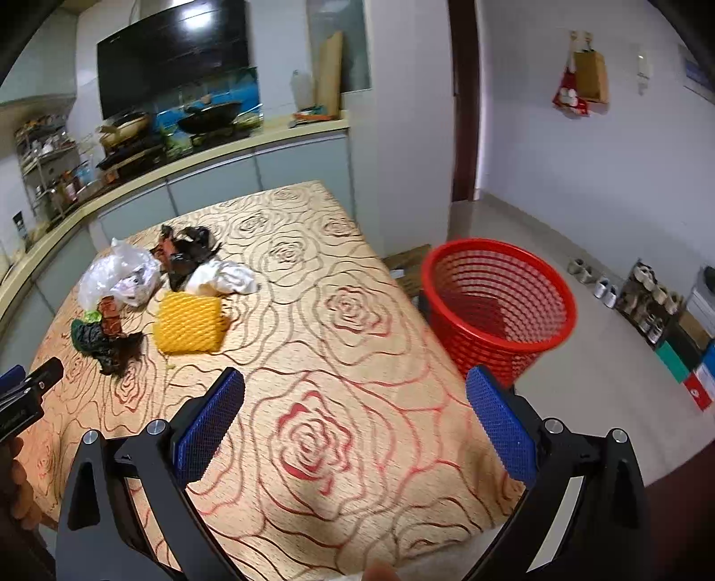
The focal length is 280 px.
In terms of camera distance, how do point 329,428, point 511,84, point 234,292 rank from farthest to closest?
point 511,84, point 234,292, point 329,428

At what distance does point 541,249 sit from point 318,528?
1945 mm

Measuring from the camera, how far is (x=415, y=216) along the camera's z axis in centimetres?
102.3

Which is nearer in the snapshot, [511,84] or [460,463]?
[460,463]

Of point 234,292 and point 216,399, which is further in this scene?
point 234,292

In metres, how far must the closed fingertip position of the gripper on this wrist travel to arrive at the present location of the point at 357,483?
0.089

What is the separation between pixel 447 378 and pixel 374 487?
0.103 meters

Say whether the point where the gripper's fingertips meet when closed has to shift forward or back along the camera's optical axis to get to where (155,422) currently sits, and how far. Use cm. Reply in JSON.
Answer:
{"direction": "back", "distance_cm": 6.6}

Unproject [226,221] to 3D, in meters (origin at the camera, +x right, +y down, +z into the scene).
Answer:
(-0.252, -0.142, 0.485)

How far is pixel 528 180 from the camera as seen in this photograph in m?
1.619

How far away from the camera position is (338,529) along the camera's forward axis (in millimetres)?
127

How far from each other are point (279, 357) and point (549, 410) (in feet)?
3.259

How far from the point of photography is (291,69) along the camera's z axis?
1.105 m

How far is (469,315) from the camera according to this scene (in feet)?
1.440

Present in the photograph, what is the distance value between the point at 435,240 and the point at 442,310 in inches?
37.08

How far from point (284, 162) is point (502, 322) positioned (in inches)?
36.90

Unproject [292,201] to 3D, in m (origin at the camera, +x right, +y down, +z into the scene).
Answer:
(-0.129, -0.187, 0.527)

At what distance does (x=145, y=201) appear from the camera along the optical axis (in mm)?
791

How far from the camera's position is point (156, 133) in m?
0.935

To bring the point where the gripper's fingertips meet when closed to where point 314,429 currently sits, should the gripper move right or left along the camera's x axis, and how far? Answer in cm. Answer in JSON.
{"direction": "left", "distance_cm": 3.0}

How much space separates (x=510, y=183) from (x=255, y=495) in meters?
2.329

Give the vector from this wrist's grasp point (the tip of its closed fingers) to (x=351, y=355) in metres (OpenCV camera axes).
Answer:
(-0.004, 0.016, 0.102)

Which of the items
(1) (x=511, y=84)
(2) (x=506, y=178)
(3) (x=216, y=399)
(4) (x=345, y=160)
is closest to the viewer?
(3) (x=216, y=399)

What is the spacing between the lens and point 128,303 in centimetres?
28.2

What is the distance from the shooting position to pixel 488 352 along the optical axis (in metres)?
0.255

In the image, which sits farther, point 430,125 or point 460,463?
point 430,125

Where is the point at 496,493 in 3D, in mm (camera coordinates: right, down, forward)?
(99, 140, 135)
